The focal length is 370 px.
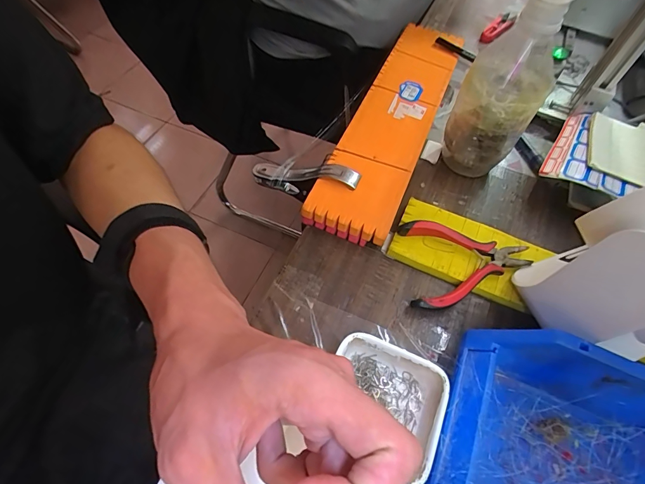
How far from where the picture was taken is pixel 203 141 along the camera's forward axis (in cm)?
123.3

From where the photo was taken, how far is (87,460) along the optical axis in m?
0.327

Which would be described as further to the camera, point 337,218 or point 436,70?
point 436,70

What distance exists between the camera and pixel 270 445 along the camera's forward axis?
0.153 metres

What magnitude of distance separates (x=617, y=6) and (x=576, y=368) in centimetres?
55.5

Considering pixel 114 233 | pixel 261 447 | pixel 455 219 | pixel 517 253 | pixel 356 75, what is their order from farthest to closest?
pixel 356 75
pixel 455 219
pixel 517 253
pixel 114 233
pixel 261 447

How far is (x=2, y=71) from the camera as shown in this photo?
0.775ft

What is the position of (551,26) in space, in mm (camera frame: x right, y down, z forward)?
(179, -168, 289)

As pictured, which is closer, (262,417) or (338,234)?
(262,417)

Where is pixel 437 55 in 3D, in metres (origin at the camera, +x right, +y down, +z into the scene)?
(0.160, -0.258, 0.518)

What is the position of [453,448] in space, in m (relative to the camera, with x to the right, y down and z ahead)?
(0.084, 0.131, 0.231)

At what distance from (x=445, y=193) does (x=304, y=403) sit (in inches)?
12.74

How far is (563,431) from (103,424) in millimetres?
380

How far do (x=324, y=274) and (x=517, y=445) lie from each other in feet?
0.639

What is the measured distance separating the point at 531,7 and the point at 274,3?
0.548 m

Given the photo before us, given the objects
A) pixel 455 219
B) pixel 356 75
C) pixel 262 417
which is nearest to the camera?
pixel 262 417

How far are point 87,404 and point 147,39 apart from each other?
24.61 inches

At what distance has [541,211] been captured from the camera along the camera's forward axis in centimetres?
38.6

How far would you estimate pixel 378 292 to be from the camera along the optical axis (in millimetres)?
326

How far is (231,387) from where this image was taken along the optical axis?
0.444 ft

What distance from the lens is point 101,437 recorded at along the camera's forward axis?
0.338 m

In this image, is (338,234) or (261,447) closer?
(261,447)

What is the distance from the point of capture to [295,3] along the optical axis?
69.3 centimetres
